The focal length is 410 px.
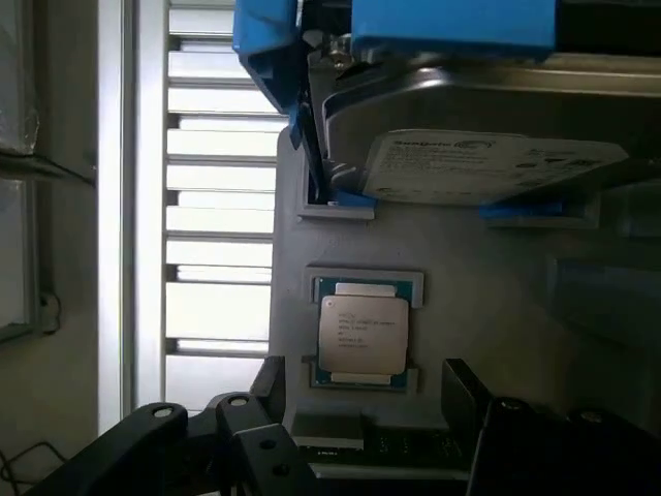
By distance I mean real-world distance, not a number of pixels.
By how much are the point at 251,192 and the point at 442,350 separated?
128mm

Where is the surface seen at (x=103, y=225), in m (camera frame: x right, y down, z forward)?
(-0.119, -0.014, 0.213)

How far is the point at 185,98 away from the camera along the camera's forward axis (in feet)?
0.696

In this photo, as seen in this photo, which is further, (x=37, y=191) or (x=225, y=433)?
(x=37, y=191)

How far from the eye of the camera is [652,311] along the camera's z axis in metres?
0.141

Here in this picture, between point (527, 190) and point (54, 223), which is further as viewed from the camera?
point (54, 223)

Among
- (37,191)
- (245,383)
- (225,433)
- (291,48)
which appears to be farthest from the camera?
(37,191)

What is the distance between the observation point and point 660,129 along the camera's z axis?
7.3cm

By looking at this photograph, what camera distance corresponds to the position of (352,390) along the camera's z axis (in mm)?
201

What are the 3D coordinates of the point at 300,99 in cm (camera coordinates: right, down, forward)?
(-0.5, -2.8, 7.4)

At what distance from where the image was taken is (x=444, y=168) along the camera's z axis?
0.119 metres

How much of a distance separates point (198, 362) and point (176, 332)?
2.0 centimetres

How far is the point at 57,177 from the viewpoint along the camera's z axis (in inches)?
17.64

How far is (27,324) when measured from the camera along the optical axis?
38.24 inches

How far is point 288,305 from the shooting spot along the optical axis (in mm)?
208

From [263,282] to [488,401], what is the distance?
0.435 feet

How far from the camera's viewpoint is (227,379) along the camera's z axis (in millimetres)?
218

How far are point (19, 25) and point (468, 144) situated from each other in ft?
4.005

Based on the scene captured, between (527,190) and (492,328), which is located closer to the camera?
(527,190)

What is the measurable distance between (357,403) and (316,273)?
0.233 feet

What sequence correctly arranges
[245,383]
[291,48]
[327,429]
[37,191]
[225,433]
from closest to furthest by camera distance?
[291,48] < [225,433] < [327,429] < [245,383] < [37,191]

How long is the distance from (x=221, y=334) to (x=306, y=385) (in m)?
0.053

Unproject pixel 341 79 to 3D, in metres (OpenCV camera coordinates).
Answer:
(0.002, -0.028, 0.066)
